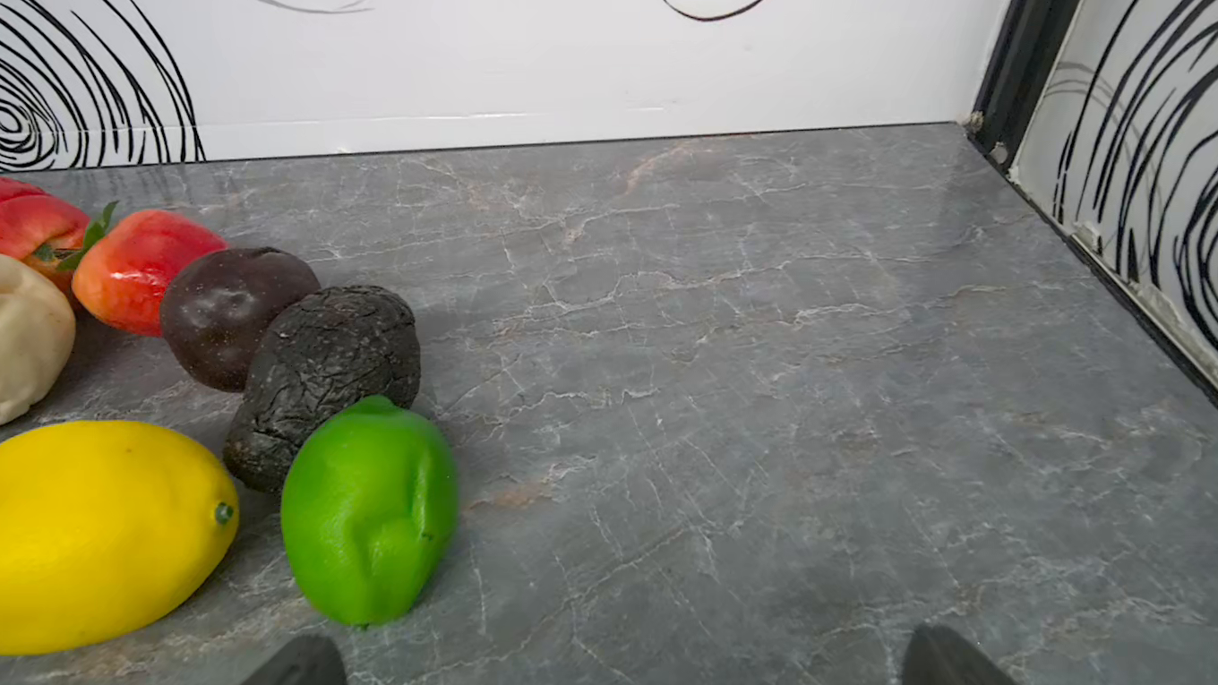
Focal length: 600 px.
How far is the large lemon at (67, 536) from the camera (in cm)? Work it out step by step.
Actual size ≈ 6.4 cm
Opposite edges: (43, 427), (91, 643)
Apparent size = √((91 - 43)² + (643 - 427)²) = 221 px
Distance from the camera = focal length · actual size / apparent size = 600 · 6.4 / 221 = 17.4 cm
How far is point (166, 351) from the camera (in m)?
0.303
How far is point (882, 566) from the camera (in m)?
0.206
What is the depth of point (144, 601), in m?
0.183
